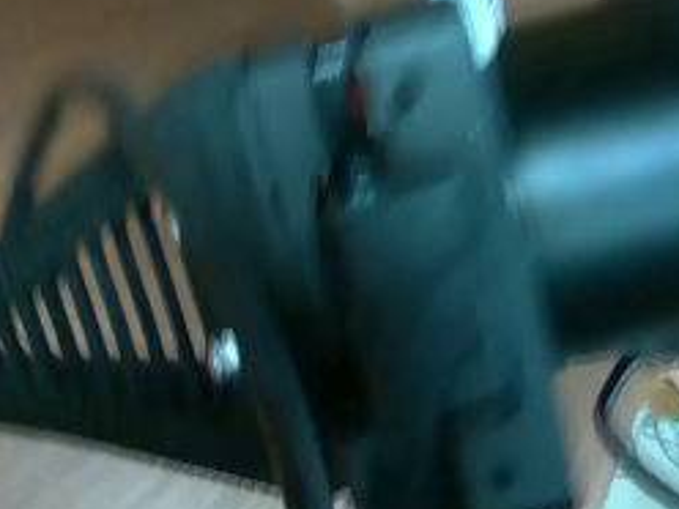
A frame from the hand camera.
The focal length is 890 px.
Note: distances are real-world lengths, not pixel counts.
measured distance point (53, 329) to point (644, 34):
4 inches
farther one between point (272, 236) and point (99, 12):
point (99, 12)
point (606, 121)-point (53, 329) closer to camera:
point (606, 121)
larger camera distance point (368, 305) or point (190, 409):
point (190, 409)
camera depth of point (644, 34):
5 inches
